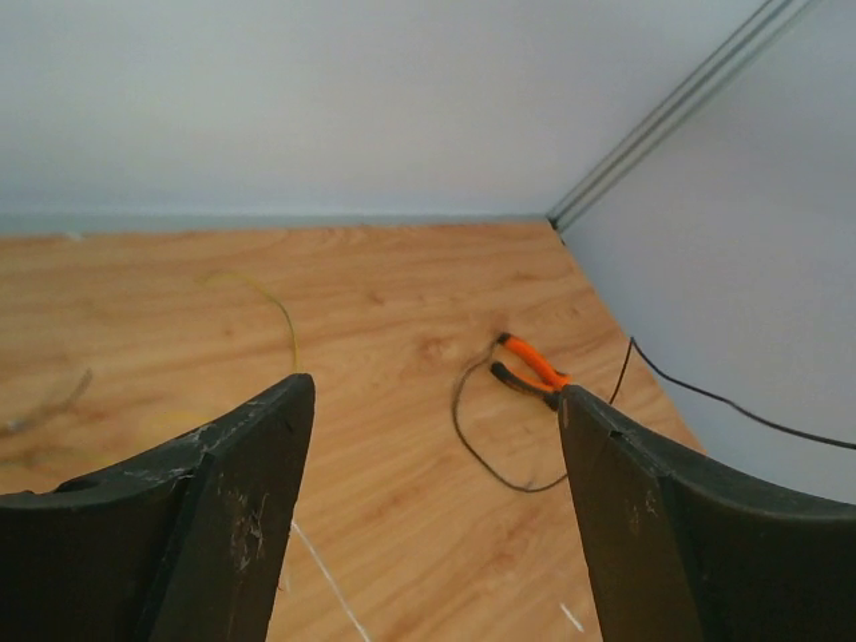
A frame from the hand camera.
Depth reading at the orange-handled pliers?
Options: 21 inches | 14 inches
21 inches
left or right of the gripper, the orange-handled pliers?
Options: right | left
right
